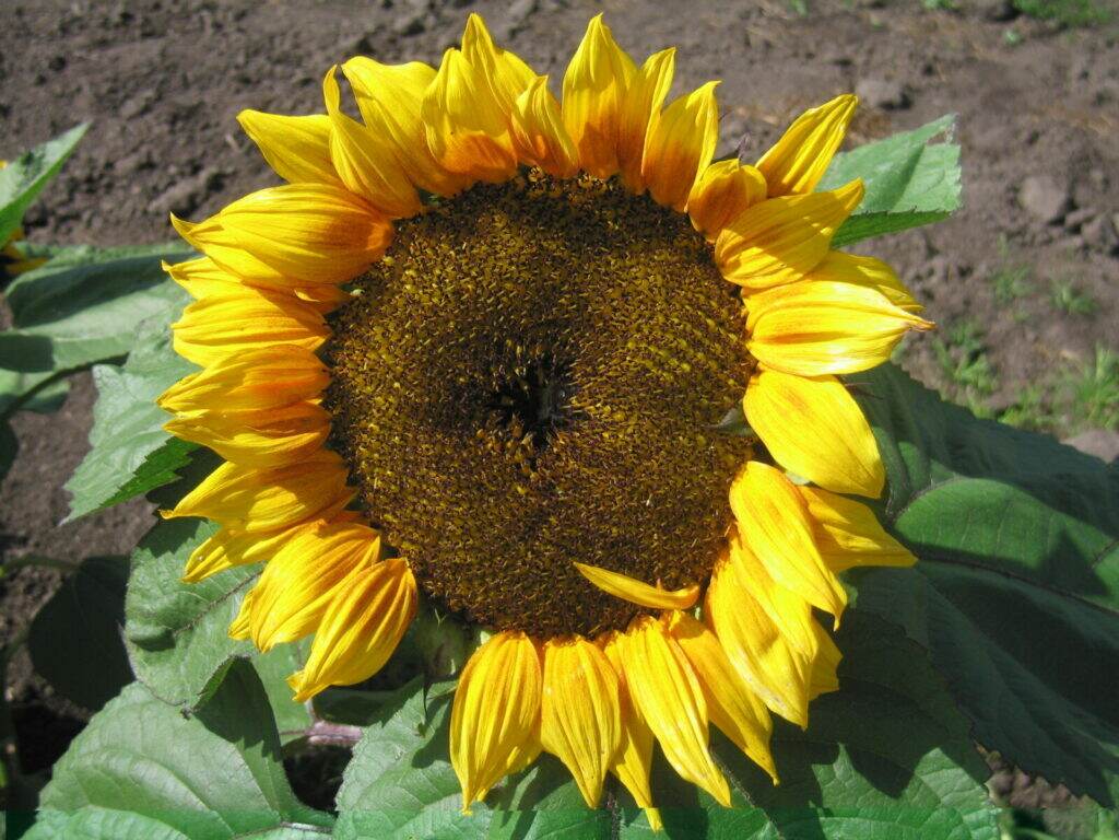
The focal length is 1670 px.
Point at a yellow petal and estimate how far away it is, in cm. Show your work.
Position in the image: (292, 235)
Opposite edges: (183, 237), (390, 235)
Span in the image = √((390 − 183)² + (237 − 235)²) = 207 px
Physical span ≈ 6.7 cm
Depth = focal length × physical span ÷ span in the image = 1670 × 6.7 ÷ 207 = 54.1 cm
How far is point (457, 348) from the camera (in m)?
0.54
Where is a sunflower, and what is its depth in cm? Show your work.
Position in the image: (541, 403)
Opposite edges: (255, 111), (803, 721)
Span in the image = √((803 − 255)² + (721 − 111)²) = 820 px
Physical span ≈ 26.0 cm
Depth = focal length × physical span ÷ span in the image = 1670 × 26.0 ÷ 820 = 53.0 cm
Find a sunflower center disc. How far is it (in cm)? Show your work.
Position in the image: (542, 399)
Opposite edges: (531, 174), (555, 634)
Span in the image = √((555 − 531)² + (634 − 174)²) = 461 px
Physical span ≈ 14.7 cm
Depth = focal length × physical span ÷ span in the image = 1670 × 14.7 ÷ 461 = 53.3 cm
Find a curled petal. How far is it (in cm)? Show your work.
Position in the image: (825, 327)
Opposite edges: (746, 329), (932, 325)
Span in the image = √((932 − 746)² + (329 − 325)²) = 186 px
Physical span ≈ 5.5 cm
Depth = focal length × physical span ÷ span in the image = 1670 × 5.5 ÷ 186 = 49.4 cm
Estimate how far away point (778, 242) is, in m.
0.50
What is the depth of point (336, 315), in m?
0.56
